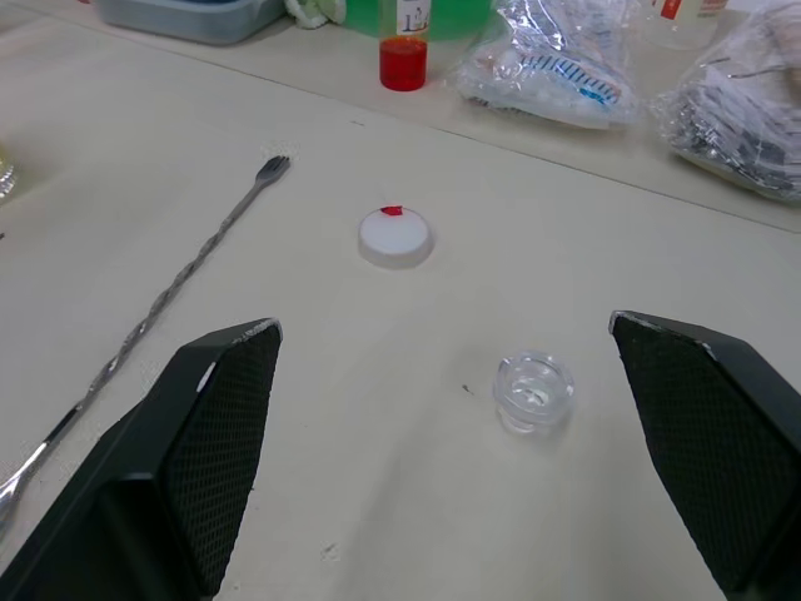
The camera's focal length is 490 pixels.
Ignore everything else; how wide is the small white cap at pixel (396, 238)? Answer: 1.5 inches
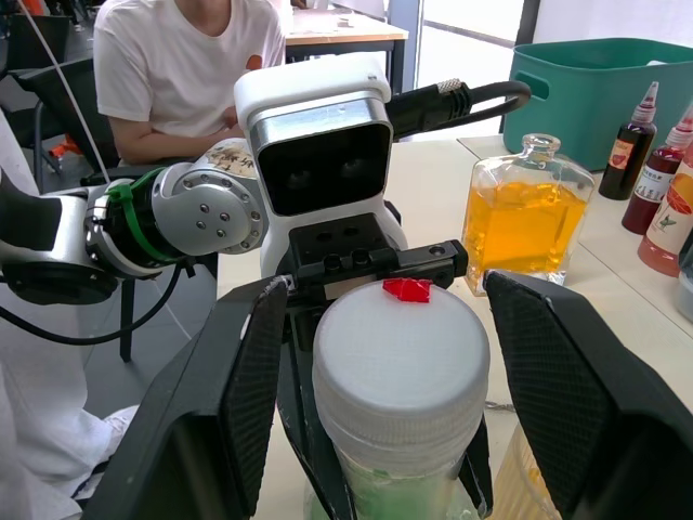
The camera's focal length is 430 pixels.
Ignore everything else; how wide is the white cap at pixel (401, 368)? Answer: 1.4 inches
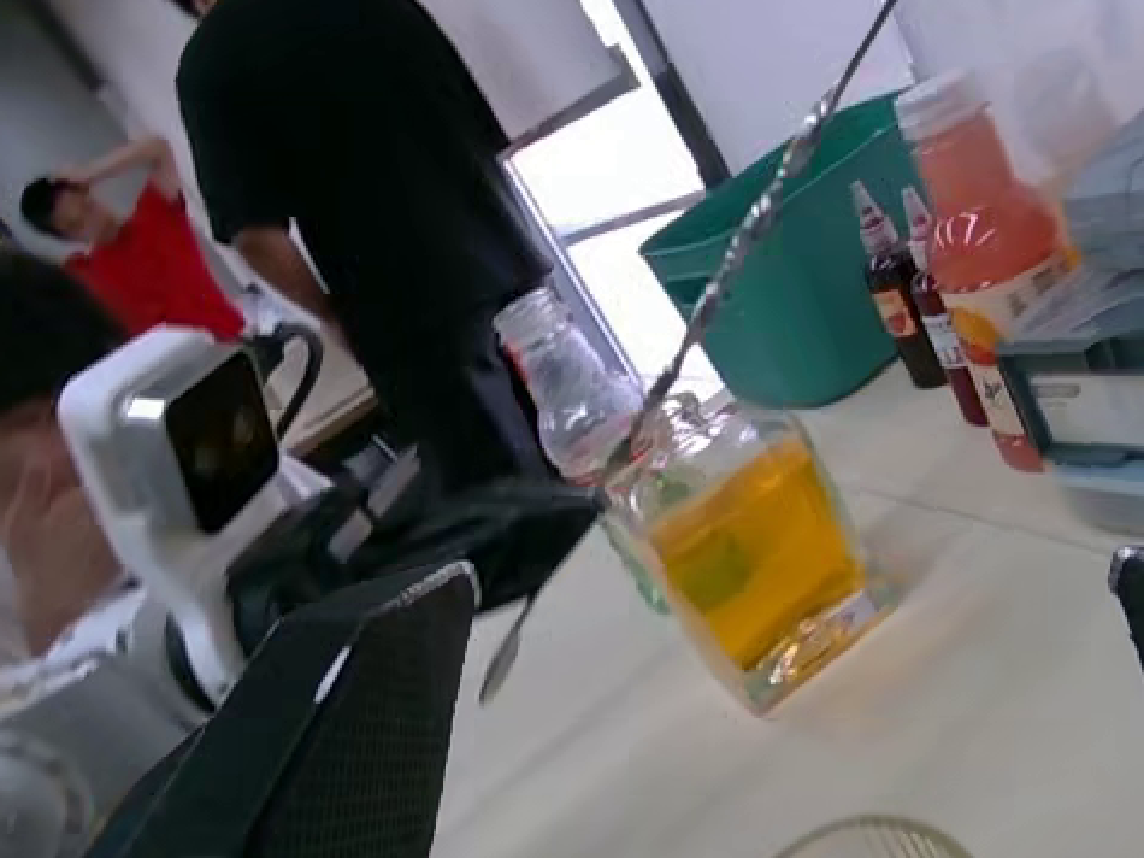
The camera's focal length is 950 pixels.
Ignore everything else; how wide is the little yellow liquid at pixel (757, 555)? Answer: 3.0 inches
